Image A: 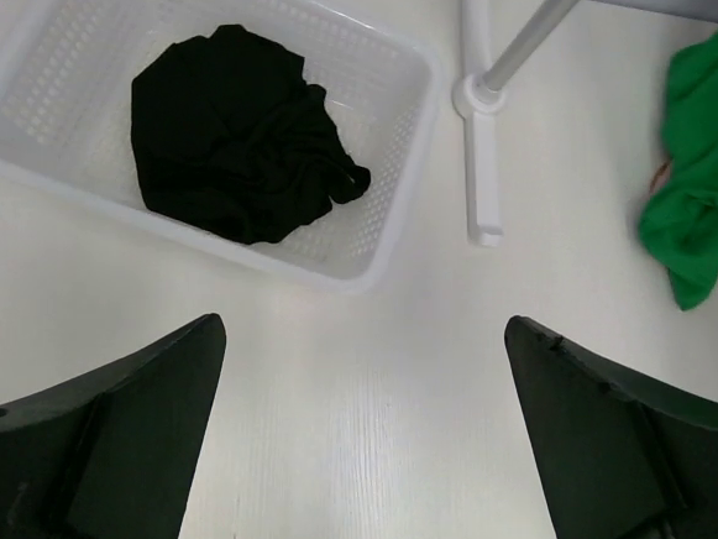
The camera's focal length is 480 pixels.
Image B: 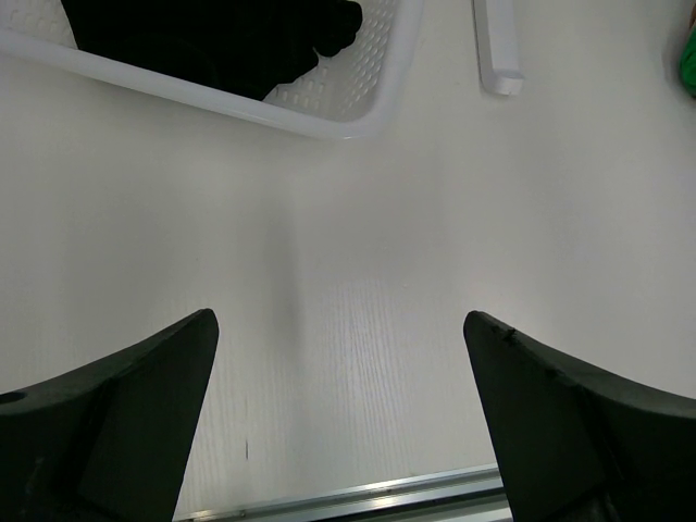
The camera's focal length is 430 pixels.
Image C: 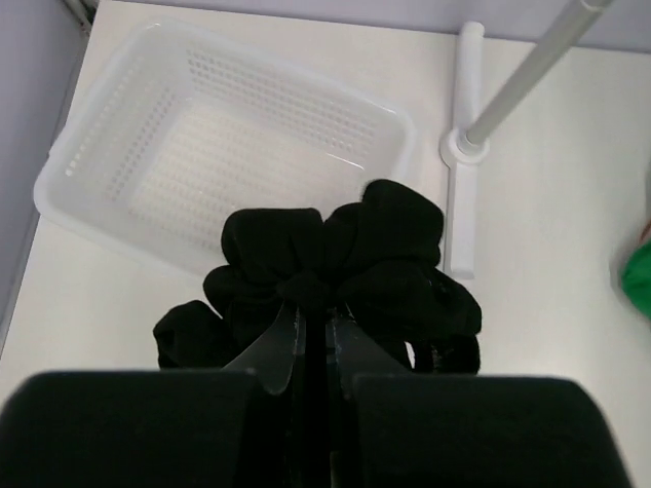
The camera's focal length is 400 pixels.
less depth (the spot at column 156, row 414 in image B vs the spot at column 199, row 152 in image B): spot at column 156, row 414 in image B
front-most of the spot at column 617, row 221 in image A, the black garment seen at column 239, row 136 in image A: black garment seen at column 239, row 136 in image A
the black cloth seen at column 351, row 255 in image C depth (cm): 15.6
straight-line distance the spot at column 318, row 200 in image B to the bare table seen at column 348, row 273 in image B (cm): 6.8
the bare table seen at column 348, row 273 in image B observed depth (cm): 36.3
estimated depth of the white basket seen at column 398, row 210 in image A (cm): 42.2
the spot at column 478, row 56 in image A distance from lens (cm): 57.0
